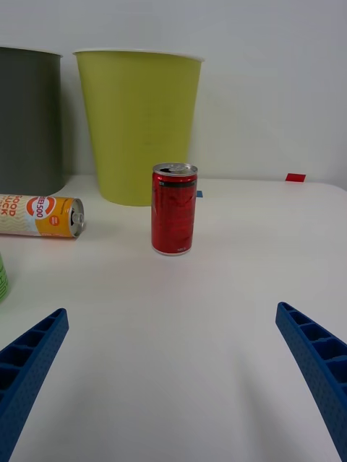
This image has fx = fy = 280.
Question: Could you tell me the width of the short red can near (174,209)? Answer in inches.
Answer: about 2.1 inches

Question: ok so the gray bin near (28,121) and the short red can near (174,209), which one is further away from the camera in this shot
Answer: the gray bin

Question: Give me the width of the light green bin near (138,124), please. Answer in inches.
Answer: about 6.9 inches

